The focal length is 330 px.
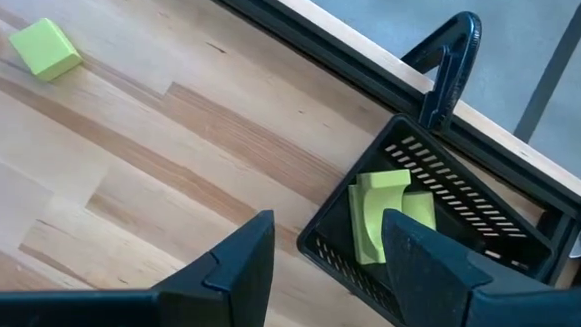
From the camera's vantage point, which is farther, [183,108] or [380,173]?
[183,108]

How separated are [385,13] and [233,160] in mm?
1104

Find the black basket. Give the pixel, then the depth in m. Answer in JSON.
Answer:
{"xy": [465, 226], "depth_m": 0.268}

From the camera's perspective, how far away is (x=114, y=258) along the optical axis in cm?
24.0

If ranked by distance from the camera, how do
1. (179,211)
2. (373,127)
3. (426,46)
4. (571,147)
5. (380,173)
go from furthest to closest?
(571,147), (426,46), (373,127), (179,211), (380,173)

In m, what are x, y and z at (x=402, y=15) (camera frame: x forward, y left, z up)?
(1.153, -0.402, 0.531)

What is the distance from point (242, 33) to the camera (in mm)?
259

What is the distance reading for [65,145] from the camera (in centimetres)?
24.1

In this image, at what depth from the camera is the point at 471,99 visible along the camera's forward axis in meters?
1.14

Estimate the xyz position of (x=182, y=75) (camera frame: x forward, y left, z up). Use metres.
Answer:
(0.253, 0.083, 0.068)

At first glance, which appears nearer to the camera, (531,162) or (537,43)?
(531,162)

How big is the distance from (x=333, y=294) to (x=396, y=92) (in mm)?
169

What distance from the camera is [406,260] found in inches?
3.29

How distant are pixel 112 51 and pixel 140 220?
129 mm

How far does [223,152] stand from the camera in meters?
0.25

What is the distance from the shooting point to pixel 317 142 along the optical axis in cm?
26.2

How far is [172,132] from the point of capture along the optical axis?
0.25 metres

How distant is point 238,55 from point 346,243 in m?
0.17
